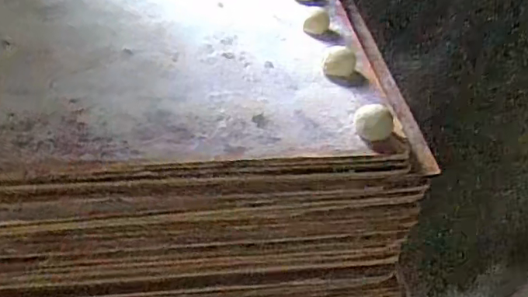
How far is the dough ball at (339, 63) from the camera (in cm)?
51.1
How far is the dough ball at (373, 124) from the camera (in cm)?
43.9
